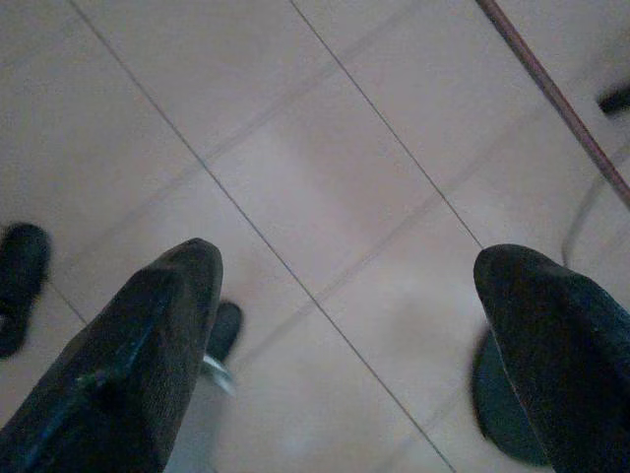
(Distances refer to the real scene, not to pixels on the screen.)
What's the as-the-crow-flies distance from the spot at pixel [135, 113] to the spot at pixel [316, 332]? About 470 mm.
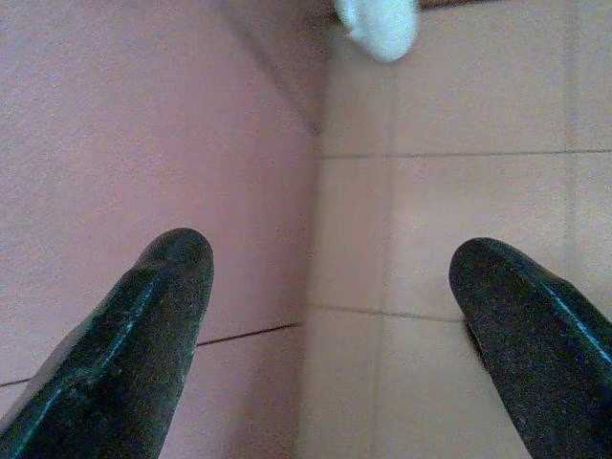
What's the as-the-crow-flies distance from the spot at pixel [373, 298] to the spot at pixel [567, 424]? About 670 mm.
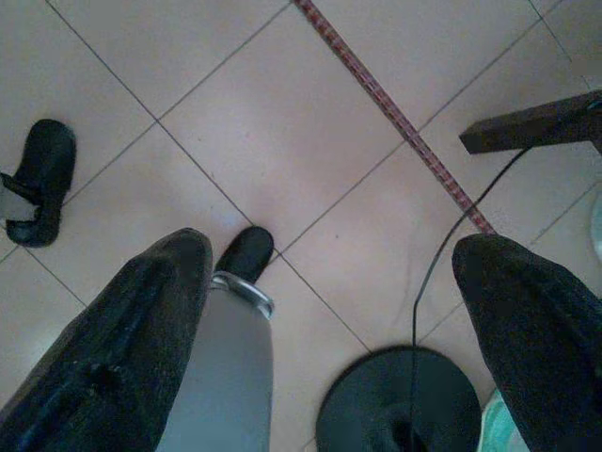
What's the as-the-crow-flies distance from the spot at pixel [561, 395] to the spot at pixel [226, 226]? About 598 mm.
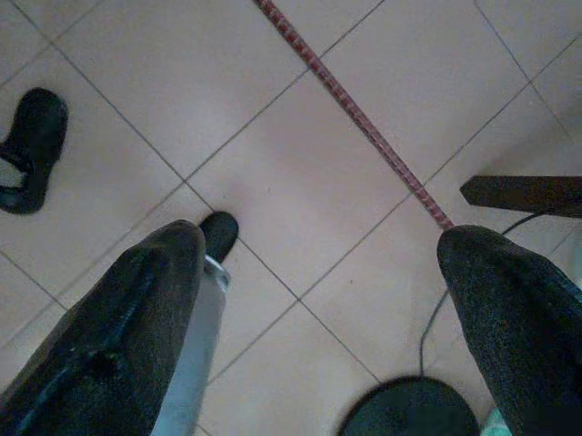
What's the as-the-crow-flies distance from the spot at pixel [98, 101] to the spot at pixel [396, 46]? About 508 mm.
